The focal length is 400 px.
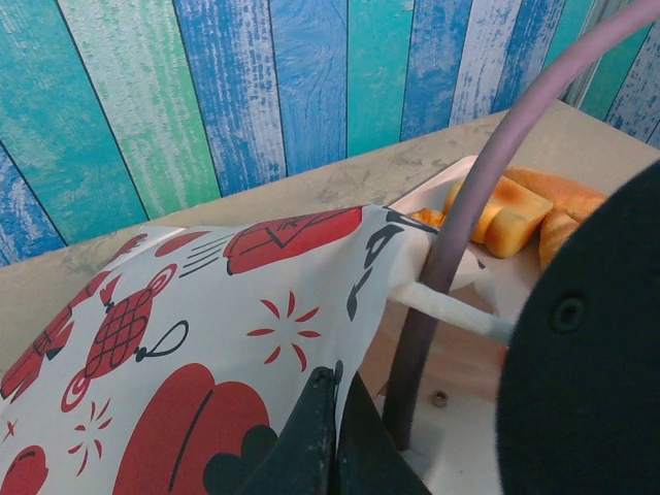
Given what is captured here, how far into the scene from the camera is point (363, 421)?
6.6 centimetres

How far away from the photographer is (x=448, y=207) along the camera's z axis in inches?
17.69

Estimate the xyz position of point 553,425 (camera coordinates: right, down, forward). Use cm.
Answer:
(3.0, 2.4, 5.5)

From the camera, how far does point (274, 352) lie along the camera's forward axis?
123mm

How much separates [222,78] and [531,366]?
45.9cm

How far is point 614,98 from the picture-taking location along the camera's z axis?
0.682 meters

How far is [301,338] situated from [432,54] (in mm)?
546

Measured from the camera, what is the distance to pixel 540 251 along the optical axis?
0.410 meters

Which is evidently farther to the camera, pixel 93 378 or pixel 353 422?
pixel 93 378

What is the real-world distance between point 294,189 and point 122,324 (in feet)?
1.224

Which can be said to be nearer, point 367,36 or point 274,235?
point 274,235

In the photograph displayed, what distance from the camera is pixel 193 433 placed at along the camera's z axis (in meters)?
0.119

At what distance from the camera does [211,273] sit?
0.519 ft

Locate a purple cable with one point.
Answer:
(465, 217)

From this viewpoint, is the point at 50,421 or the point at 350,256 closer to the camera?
the point at 350,256

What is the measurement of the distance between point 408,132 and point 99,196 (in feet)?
1.428

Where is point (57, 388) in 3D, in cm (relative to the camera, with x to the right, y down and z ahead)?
(-11.6, 5.9, 16.8)

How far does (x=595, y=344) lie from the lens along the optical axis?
0.053m
